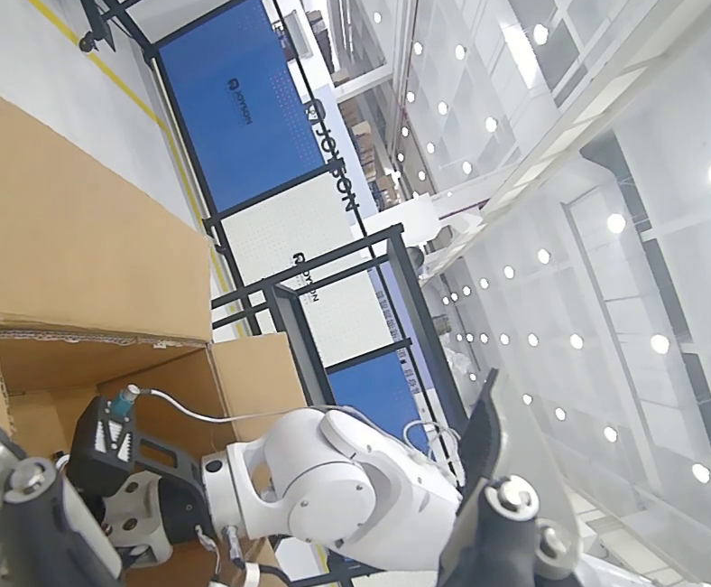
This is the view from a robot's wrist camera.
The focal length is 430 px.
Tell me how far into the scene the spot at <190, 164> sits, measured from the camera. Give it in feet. 11 feet from the camera.
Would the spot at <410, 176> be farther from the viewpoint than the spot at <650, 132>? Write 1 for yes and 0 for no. 1
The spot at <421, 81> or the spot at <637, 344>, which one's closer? The spot at <637, 344> is nearer the lens.
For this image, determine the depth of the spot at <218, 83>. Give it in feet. It's about 11 feet away.
